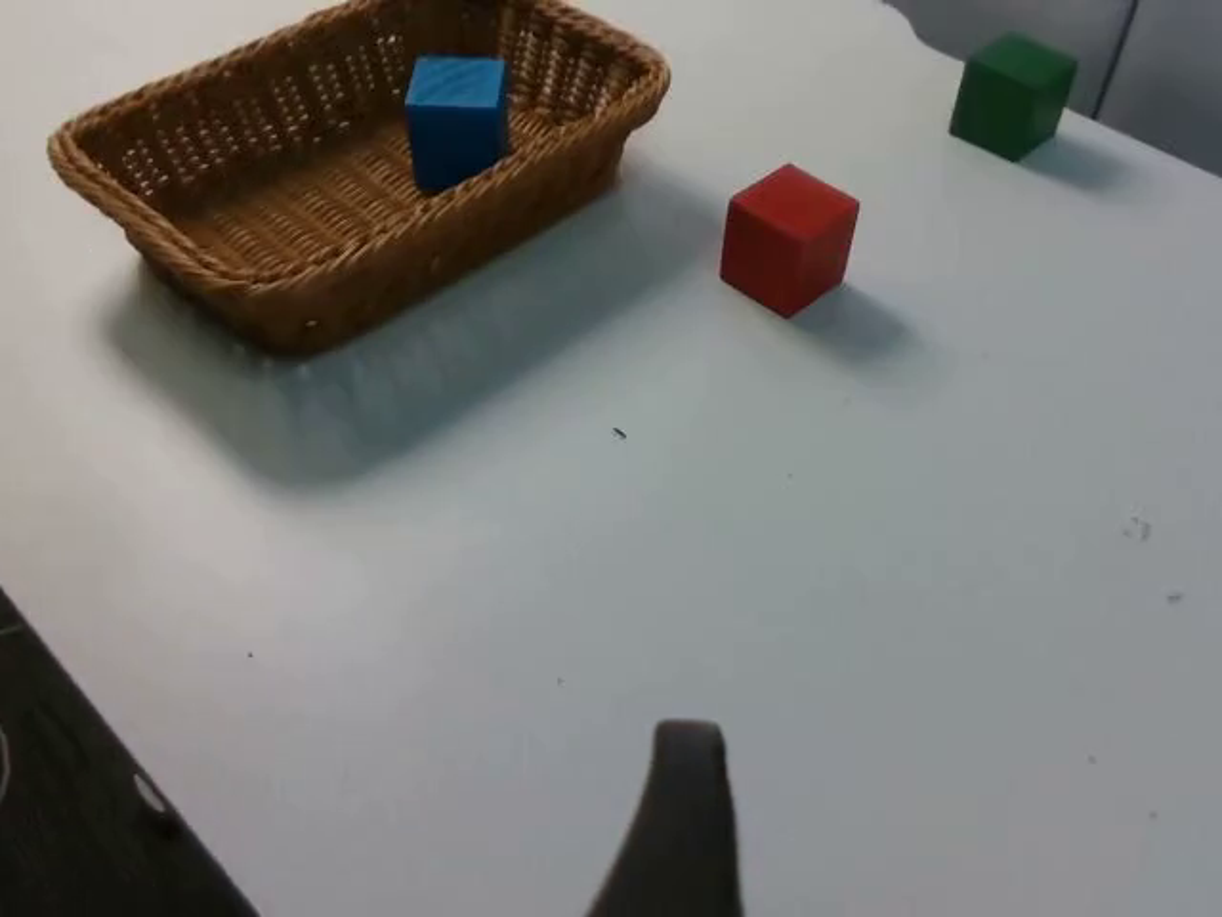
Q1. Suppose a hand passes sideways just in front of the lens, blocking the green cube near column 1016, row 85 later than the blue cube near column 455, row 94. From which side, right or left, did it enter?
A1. Left.

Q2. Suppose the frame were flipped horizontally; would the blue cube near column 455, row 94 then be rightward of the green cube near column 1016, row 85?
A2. Yes.

